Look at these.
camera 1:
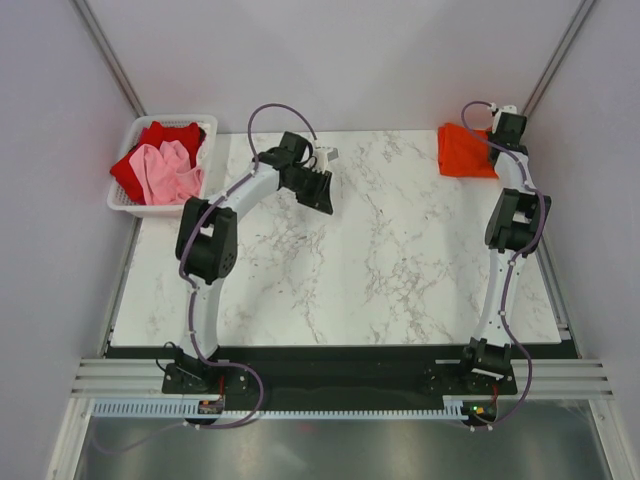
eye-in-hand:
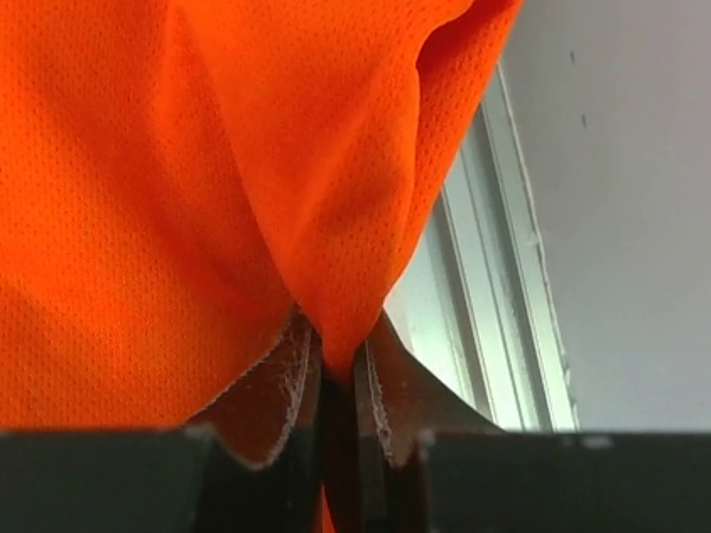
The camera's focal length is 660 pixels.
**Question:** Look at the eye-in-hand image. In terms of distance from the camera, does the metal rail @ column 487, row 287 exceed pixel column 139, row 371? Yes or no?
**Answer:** Yes.

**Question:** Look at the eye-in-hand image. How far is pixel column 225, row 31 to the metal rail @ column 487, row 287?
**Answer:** Around 11.5 cm.

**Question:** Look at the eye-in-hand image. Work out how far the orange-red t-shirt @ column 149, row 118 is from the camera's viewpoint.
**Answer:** Around 14.6 cm.

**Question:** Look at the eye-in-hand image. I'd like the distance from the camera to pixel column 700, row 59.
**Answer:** Around 15.4 cm.

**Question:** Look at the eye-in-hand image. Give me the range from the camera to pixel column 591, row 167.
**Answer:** Around 19.9 cm.

